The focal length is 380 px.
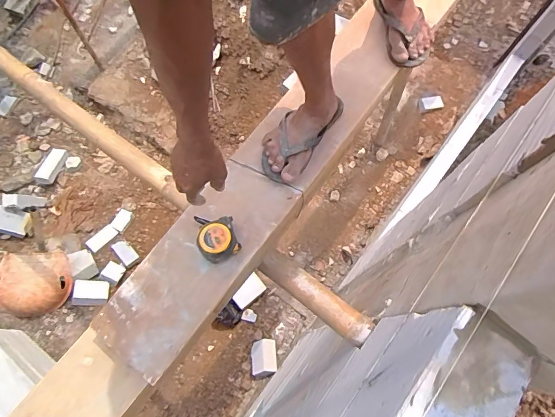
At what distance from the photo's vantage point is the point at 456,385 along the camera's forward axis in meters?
0.416

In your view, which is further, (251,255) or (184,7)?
(251,255)

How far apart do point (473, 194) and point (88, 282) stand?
1998 millimetres

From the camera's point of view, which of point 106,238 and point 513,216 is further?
point 106,238

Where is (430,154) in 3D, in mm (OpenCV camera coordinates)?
(1055, -375, 2636)

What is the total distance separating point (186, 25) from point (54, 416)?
29.40 inches

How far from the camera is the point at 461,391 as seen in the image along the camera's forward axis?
1.357ft

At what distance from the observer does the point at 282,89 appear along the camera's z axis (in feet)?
8.628

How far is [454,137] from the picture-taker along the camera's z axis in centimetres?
227.9

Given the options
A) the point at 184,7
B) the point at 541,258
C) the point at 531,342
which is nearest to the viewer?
the point at 184,7

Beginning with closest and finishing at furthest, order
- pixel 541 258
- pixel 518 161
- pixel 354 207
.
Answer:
pixel 541 258, pixel 518 161, pixel 354 207

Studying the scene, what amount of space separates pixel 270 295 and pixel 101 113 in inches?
66.15

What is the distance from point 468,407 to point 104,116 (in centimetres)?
274.6

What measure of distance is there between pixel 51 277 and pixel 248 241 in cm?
172.2

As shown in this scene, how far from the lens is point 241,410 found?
2.140 meters

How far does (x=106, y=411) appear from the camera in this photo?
2.365 feet

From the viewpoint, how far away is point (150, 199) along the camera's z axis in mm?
2487

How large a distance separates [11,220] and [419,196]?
229.1 centimetres

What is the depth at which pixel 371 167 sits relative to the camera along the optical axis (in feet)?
8.595

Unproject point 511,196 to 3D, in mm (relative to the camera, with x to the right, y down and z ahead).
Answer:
(377, -19, 616)

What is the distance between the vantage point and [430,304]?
59.0 centimetres

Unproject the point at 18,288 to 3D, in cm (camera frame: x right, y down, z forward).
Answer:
(-132.9, 41.3, 196.3)
